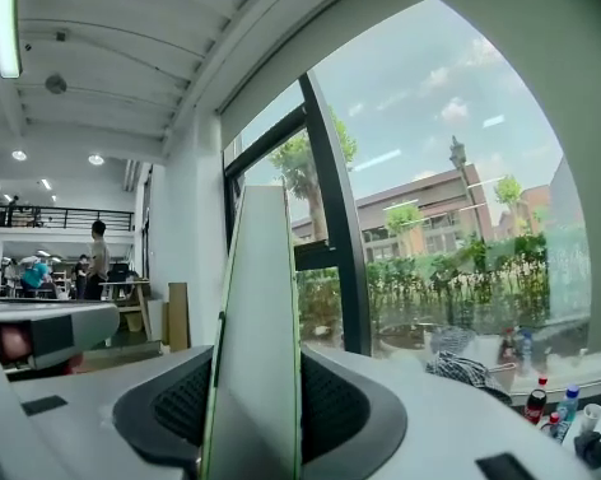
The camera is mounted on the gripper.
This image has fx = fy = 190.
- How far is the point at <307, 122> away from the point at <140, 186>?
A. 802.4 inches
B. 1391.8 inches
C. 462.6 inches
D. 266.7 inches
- D.
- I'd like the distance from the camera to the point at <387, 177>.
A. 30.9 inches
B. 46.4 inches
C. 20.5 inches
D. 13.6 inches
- A.
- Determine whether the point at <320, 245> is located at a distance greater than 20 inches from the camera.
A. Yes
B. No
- A.
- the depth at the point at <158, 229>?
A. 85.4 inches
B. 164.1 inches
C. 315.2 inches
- A.
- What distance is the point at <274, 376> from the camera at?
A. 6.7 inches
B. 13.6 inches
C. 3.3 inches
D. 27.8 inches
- C.
